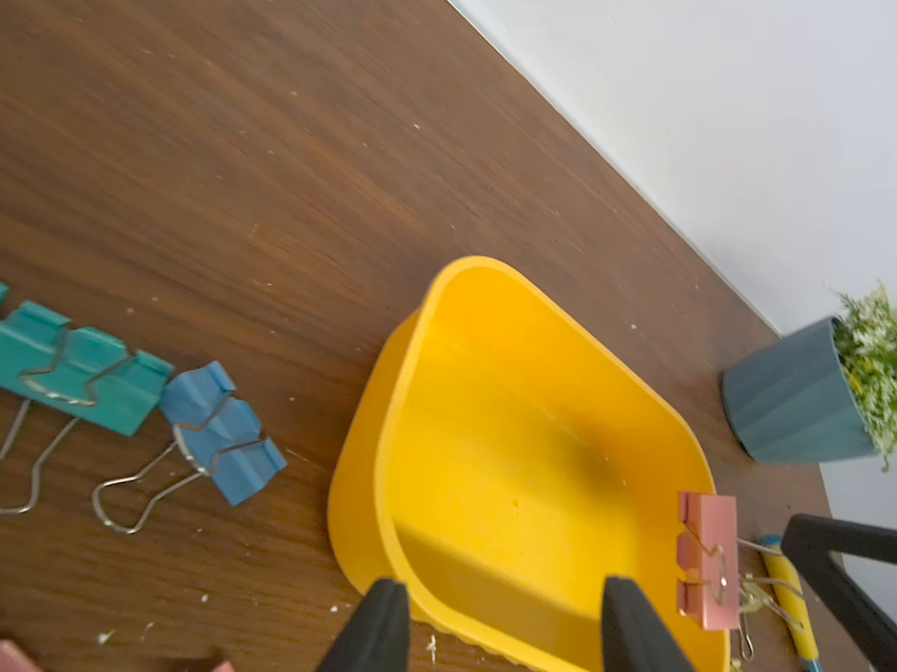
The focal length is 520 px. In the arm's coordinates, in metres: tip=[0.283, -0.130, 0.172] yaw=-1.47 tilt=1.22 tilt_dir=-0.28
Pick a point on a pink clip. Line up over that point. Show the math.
Pink clip: at (710, 513)
Spot straight below the gripper: (196, 628)
Gap right in the picture ≈ 0.160 m
Gap up in the picture ≈ 0.041 m
Picture right, in the arm's axes = (cos(yaw), sin(yaw)) = (cos(-1.47), sin(-1.47)) = (0.101, -0.995)
Picture up, in the arm's axes = (-sin(yaw), cos(yaw)) = (0.995, 0.101)
Move = gap right × picture right + gap up × picture up = 0.160 × (0.101, -0.995) + 0.041 × (0.995, 0.101) = (0.057, -0.155) m
Target = tip + move = (0.283, -0.130) + (0.057, -0.155) = (0.340, -0.285) m
Distance to move = √(0.057² + (-0.155)²) = 0.165 m
Lined up already (within 0.02 m)? 0.165 ≥ 0.02, so no
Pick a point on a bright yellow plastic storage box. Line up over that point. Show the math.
Bright yellow plastic storage box: at (521, 461)
Spot straight below the gripper: (196, 628)
Gap right in the picture ≈ 0.164 m
Gap up in the picture ≈ 0.089 m
Picture right, in the arm's axes = (cos(yaw), sin(yaw)) = (cos(-1.47), sin(-1.47)) = (0.101, -0.995)
Picture up, in the arm's axes = (-sin(yaw), cos(yaw)) = (0.995, 0.101)
Move = gap right × picture right + gap up × picture up = 0.164 × (0.101, -0.995) + 0.089 × (0.995, 0.101) = (0.105, -0.154) m
Target = tip + move = (0.283, -0.130) + (0.105, -0.154) = (0.388, -0.284) m
Distance to move = √(0.105² + (-0.154)²) = 0.186 m
Lined up already (within 0.02 m)? 0.186 ≥ 0.02, so no
